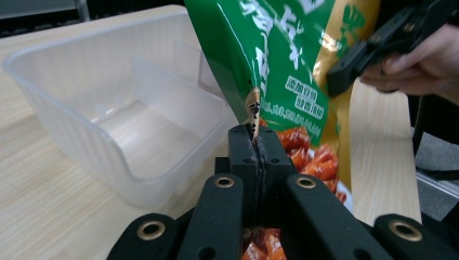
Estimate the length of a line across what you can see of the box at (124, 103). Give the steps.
True span ≈ 18.2 cm
Edge pixels: (92, 33), (173, 210)
Apparent span = √((173 − 92)² + (210 − 33)²) = 195 px
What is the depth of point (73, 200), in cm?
19.4
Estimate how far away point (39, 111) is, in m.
0.177
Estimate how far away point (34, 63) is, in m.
0.187
